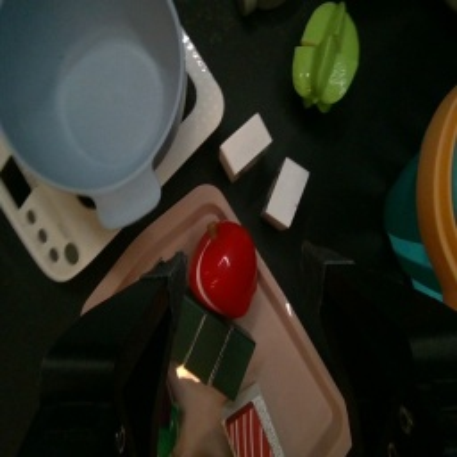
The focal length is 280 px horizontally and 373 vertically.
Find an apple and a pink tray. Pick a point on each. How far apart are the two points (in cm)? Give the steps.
Apple: at (224, 268), depth ≈ 19.9 cm
Pink tray: at (313, 422), depth ≈ 23.9 cm
Difference in the image plane ≈ 12.8 cm
Depth difference = 23.9 - 19.9 = 4.0 cm
Distance = √(difference in the image plane² + depth difference²) = √(12.8² + 4.0²) = 13.4 cm
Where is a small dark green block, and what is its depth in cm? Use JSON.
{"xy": [213, 350], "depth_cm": 20.6}
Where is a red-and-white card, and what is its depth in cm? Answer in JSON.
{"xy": [259, 436], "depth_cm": 20.7}
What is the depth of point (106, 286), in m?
0.241
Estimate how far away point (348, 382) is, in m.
0.105
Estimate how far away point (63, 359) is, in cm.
7.1
